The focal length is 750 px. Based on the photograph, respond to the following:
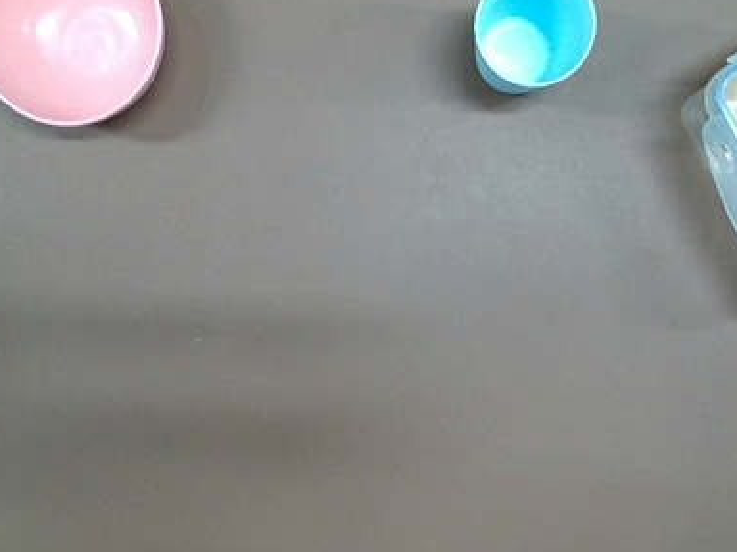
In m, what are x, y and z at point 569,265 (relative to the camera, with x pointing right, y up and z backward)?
(0.154, 0.008, -0.567)

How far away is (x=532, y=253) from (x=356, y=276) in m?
0.14

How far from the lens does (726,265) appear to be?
22.20 inches

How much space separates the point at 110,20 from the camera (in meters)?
0.56

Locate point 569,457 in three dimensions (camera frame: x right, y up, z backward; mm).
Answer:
(158, -143, -576)

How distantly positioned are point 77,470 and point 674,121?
53.7 centimetres

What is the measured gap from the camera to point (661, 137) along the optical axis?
1.837ft

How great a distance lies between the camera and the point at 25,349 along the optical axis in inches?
22.95

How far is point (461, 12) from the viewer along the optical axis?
559 millimetres

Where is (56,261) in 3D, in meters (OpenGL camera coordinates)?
(-0.241, 0.011, -0.578)

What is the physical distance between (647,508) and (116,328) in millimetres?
443

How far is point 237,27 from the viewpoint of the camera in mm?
564

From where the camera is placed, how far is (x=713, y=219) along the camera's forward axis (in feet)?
1.84

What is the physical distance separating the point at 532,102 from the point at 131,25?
0.986 feet

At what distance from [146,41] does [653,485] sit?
51.1 centimetres

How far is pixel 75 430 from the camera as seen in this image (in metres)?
0.59

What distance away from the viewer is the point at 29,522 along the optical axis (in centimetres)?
59.2

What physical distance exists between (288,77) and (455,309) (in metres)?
0.22
